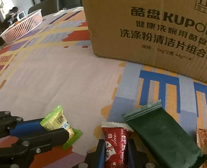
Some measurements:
[INFO] 3D dist the cardboard box at (163, 24) to the dark green packet at (162, 141) (cm): 12.8
[INFO] farther from viewpoint the dark green packet at (162, 141) vs the cardboard box at (163, 24): cardboard box
[INFO] the red packet at (115, 147) z-depth (cm): 9.8
